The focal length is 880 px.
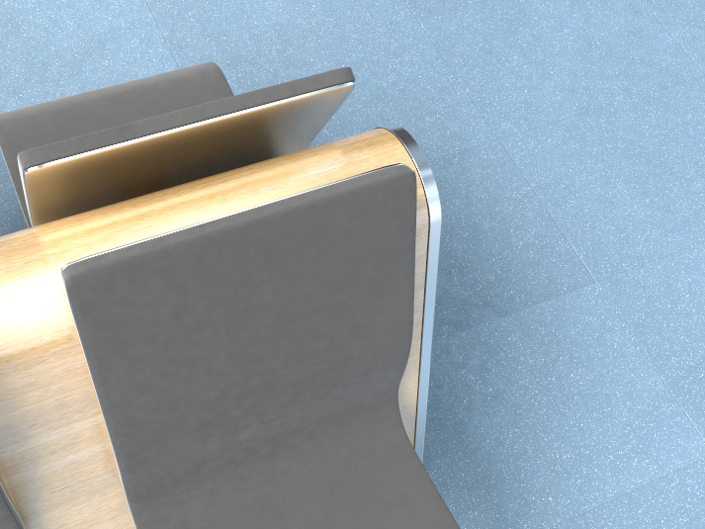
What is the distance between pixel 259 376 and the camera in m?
1.28

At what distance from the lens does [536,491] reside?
1.94 metres

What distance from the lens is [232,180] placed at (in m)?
1.29

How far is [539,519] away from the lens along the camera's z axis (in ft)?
6.25

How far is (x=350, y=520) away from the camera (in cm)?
144

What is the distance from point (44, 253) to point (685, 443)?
5.05 ft

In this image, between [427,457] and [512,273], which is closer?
[427,457]

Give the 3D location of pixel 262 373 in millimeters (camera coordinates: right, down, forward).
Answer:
(-132, 160, 1279)

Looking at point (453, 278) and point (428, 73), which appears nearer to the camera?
point (453, 278)

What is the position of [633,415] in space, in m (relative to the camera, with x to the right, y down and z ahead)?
(0.65, 0.35, 2.08)

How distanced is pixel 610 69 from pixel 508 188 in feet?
1.95

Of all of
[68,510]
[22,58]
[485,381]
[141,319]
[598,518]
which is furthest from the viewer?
[22,58]

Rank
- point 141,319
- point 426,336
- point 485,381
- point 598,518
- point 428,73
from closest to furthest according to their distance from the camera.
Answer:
point 141,319 < point 426,336 < point 598,518 < point 485,381 < point 428,73

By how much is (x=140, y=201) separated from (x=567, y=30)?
188 cm

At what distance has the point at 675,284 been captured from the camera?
7.54ft

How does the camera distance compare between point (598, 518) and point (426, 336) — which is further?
point (598, 518)

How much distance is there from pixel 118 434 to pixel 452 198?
1.34 meters

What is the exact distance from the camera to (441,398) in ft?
6.64

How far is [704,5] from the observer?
2.91m

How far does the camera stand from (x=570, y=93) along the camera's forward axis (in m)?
2.61

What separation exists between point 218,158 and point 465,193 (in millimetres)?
1074

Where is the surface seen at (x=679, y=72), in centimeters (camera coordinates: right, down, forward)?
(98, -57, 272)

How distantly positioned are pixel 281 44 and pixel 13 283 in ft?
5.15
